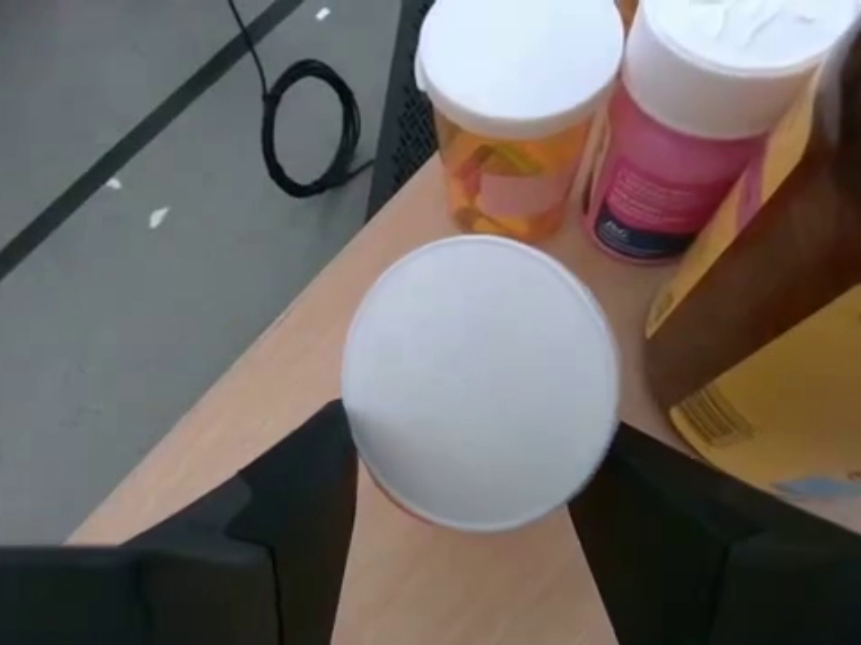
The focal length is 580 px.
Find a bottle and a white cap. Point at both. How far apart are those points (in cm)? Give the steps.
Bottle: at (811, 323), depth ~ 8.8 cm
White cap: at (481, 357), depth ~ 8.9 cm
Gap across the image ~ 5.1 cm
Depth gap = 8.9 - 8.8 = 0.1 cm
Straight-line distance = sqrt(gap across the image**2 + depth gap**2) = sqrt(5.1**2 + 0.1**2) = 5.1 cm
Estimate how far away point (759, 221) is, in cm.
9.8
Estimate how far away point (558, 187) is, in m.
0.15
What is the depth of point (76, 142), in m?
1.52
